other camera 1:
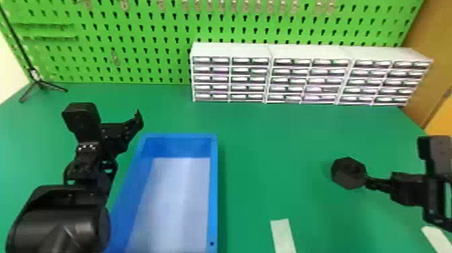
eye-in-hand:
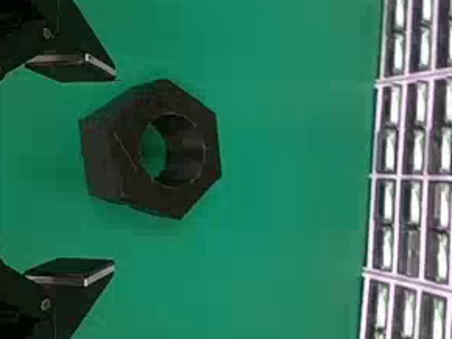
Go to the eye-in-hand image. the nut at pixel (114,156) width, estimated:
9.2 cm
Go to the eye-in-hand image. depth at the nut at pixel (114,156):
20.4 cm
